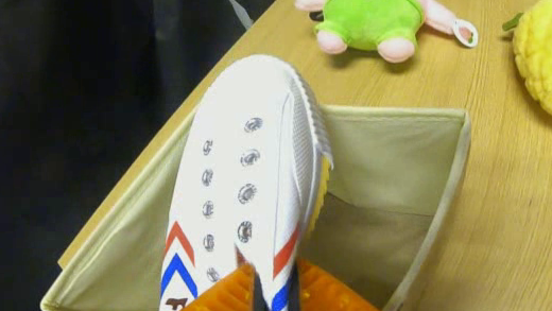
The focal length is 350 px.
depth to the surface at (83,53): 72.7 cm
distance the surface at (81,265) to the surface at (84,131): 70.9 cm
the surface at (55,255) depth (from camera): 78.3 cm
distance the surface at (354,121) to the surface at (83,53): 77.2 cm
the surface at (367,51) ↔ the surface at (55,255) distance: 93.9 cm
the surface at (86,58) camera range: 73.8 cm
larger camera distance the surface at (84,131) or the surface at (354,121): the surface at (84,131)
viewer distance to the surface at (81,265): 20.3 cm
